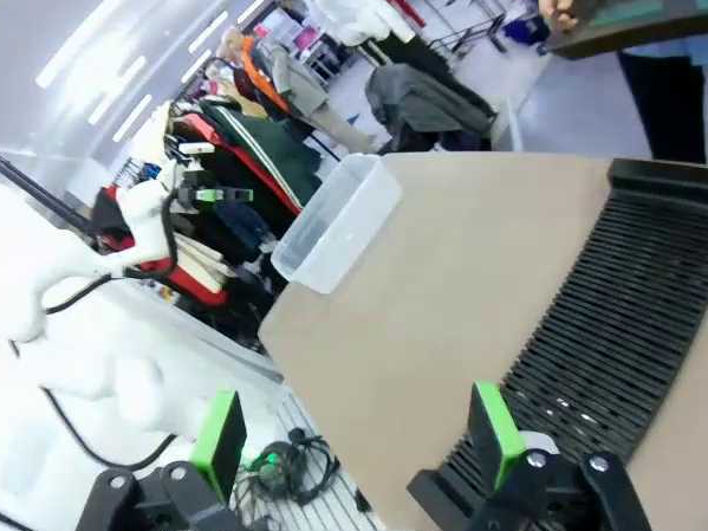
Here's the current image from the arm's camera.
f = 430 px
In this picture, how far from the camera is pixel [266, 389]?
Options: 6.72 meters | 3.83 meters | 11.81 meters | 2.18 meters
2.18 meters
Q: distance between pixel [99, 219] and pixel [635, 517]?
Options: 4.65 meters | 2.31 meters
2.31 meters
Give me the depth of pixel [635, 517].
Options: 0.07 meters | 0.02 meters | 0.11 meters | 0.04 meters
0.07 meters
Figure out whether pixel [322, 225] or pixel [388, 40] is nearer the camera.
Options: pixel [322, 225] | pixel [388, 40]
pixel [322, 225]
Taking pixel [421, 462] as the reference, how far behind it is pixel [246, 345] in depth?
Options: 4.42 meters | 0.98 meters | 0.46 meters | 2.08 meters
2.08 meters
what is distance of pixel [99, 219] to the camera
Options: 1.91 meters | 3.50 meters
1.91 meters
